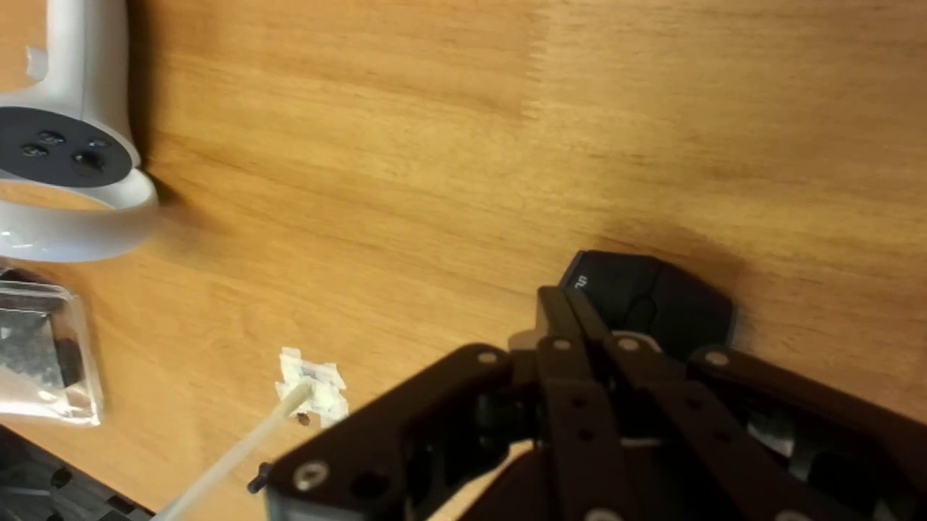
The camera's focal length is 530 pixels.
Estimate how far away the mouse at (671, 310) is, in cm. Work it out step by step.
Physical size ≈ 5.7 cm
Edges: (571, 263), (732, 339)
Size in the image = √((732 - 571)² + (339 - 263)²) = 178 px
Depth = focal length × physical size / size in the image = 530 × 5.7 / 178 = 17.0 cm
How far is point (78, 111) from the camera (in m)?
0.24
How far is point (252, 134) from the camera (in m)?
0.25
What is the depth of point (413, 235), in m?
0.23
